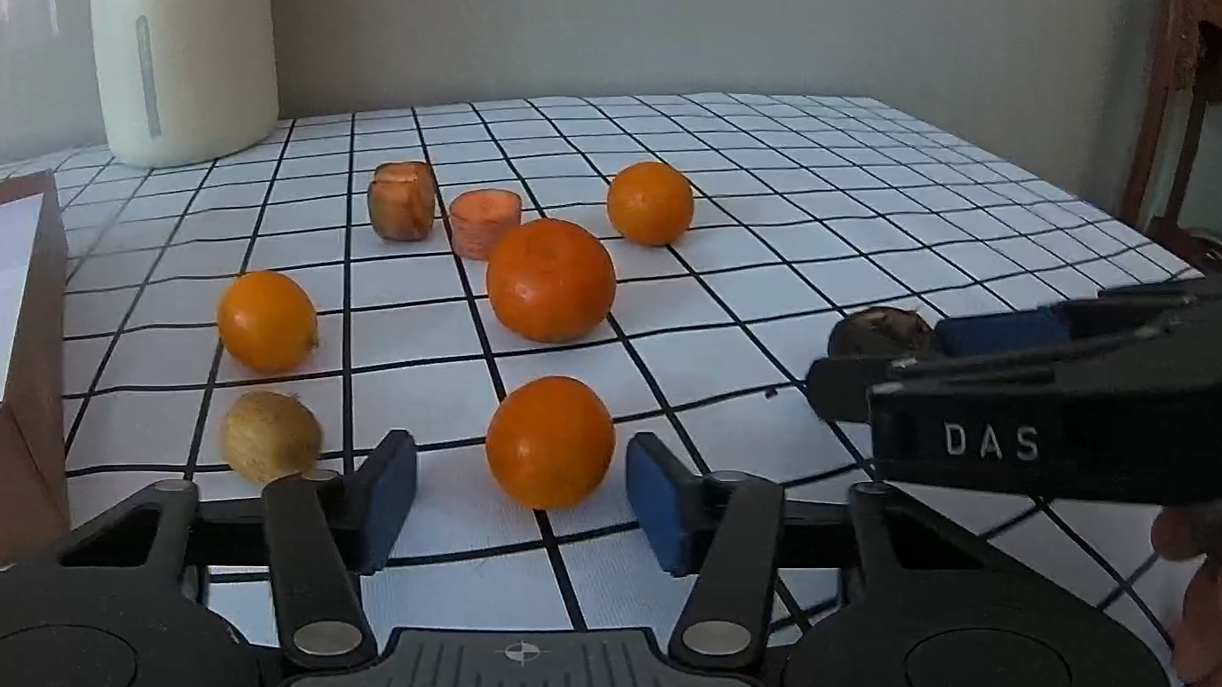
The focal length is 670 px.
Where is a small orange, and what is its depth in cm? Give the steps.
Position in the image: (550, 437)
Opposite edges: (497, 483), (602, 404)
Span in pixels = √((602 − 497)² + (483 − 404)²) = 131 px
Actual span ≈ 3.1 cm
Distance from the camera = focal length × actual span ÷ span in pixels = 670 × 3.1 ÷ 131 = 15.9 cm
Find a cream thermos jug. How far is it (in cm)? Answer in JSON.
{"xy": [180, 0], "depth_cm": 35.1}
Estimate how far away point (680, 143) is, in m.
0.438
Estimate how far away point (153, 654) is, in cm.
5.2
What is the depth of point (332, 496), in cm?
9.8
